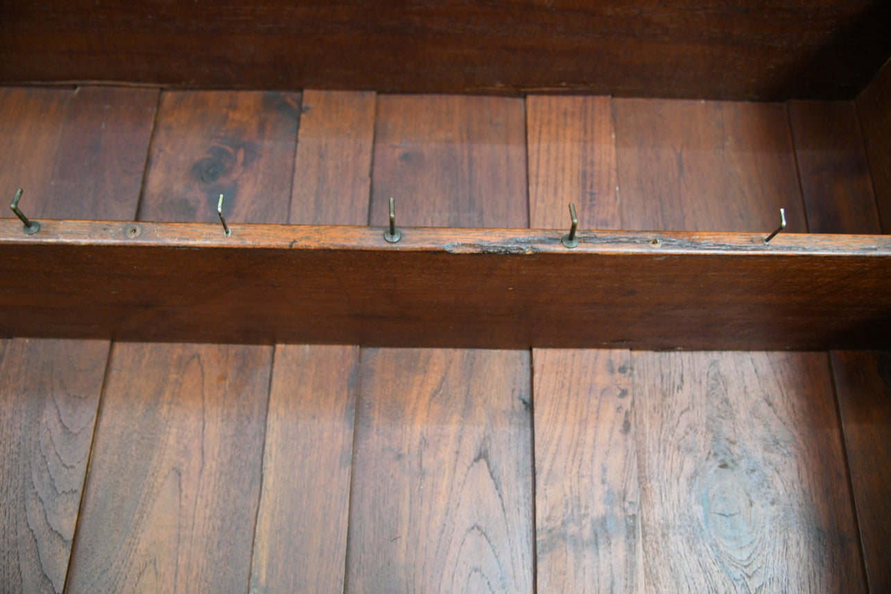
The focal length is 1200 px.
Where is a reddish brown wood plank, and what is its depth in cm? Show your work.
Position in the image: (706, 166)
Edges: (616, 150), (797, 181)
Apparent size = sqrt((797 - 616)**2 + (181 - 150)**2) = 184 px
Actual size ~ 14.0 cm
Distance from the camera = focal length * actual size / apparent size = 1200 * 14.0 / 184 = 91.3 cm
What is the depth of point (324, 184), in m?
0.896
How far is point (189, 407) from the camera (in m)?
0.859
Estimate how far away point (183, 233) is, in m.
0.763
